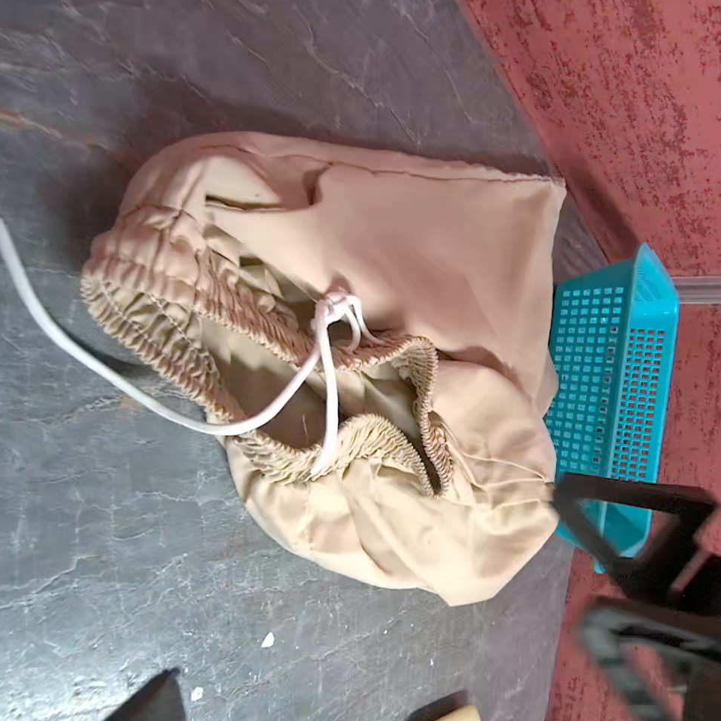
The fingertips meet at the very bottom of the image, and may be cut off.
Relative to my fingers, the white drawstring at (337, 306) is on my left.
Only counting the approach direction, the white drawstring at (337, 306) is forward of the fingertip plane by 206 mm.
